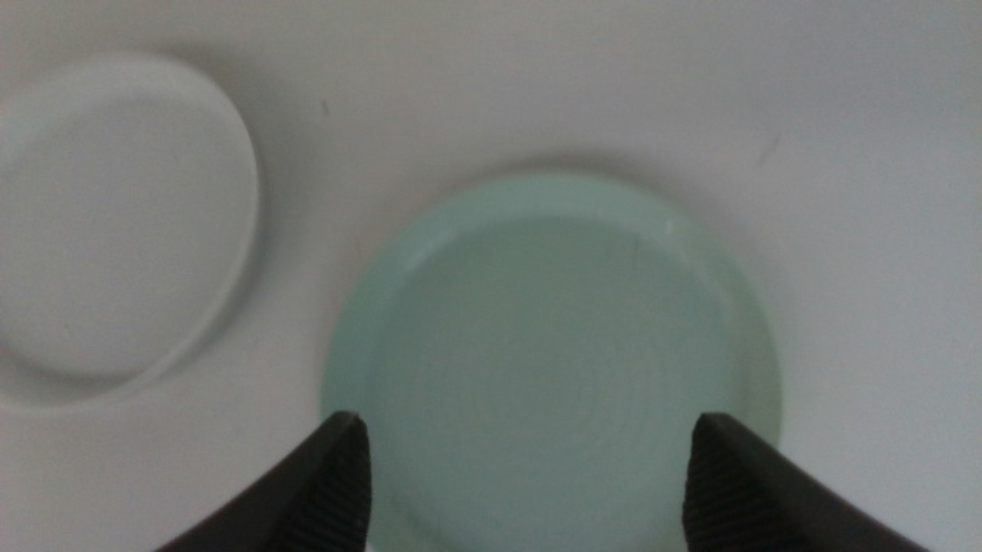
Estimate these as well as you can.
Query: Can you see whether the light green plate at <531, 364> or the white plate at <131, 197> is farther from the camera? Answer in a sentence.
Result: Between the light green plate at <531, 364> and the white plate at <131, 197>, the one lying at greater depth is the white plate.
